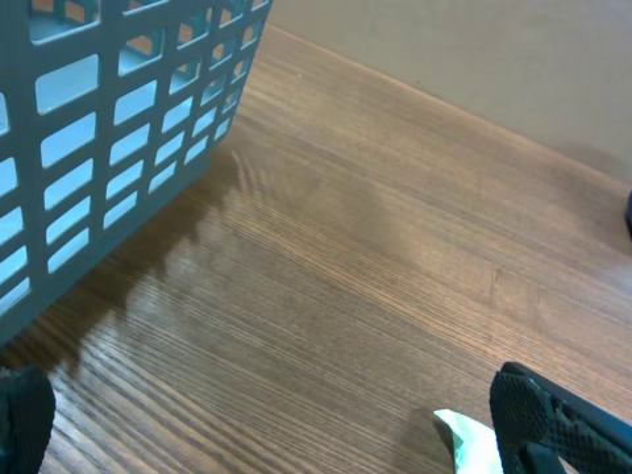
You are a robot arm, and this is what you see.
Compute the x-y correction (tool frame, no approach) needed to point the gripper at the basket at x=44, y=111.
left: 2.8 in; up: 1.9 in
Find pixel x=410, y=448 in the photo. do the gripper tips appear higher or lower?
higher
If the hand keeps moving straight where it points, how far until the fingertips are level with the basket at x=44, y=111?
2.6 in
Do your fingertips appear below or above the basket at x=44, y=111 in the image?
below
